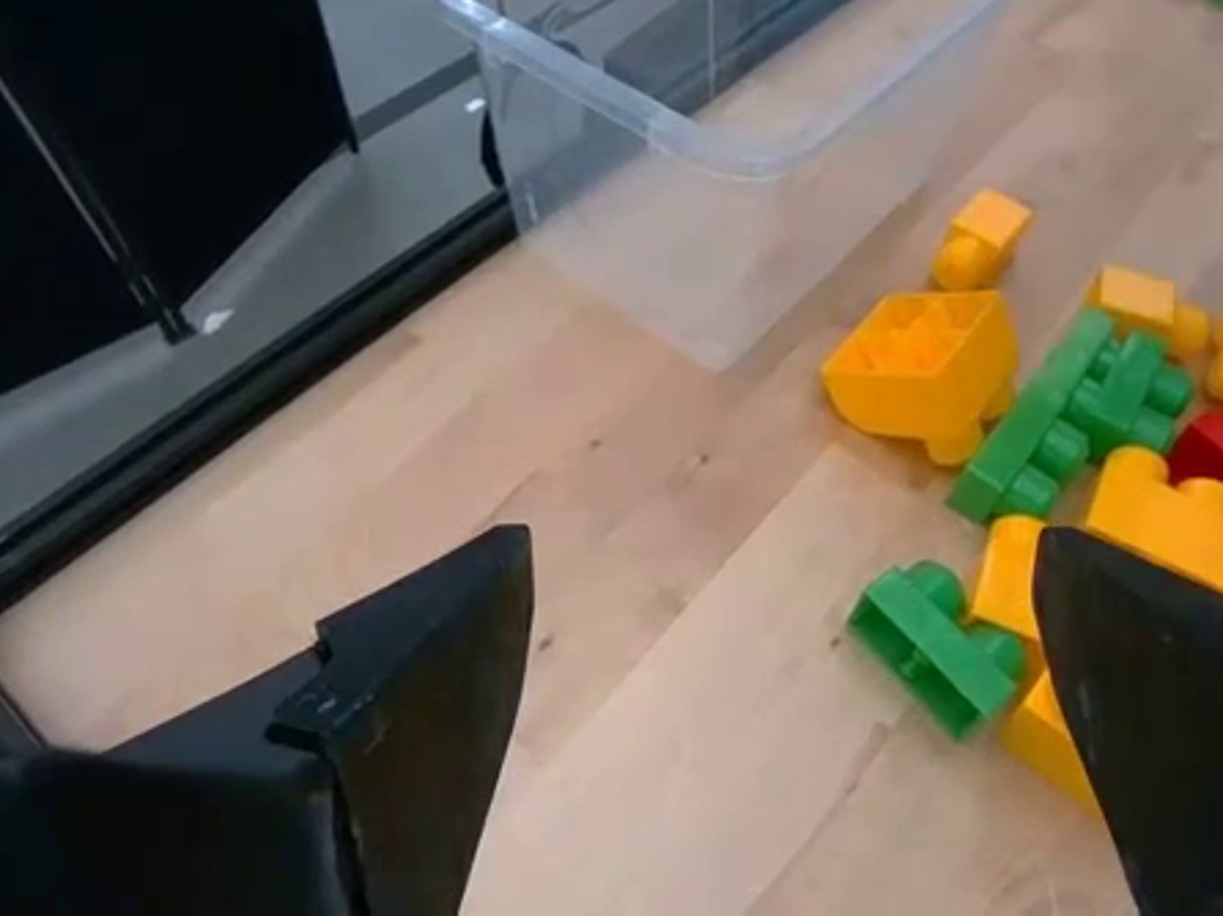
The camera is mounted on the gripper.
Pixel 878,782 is 0cm above the table.
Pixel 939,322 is 5cm above the table.
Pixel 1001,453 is 3cm above the table.
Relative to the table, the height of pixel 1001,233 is 3cm.
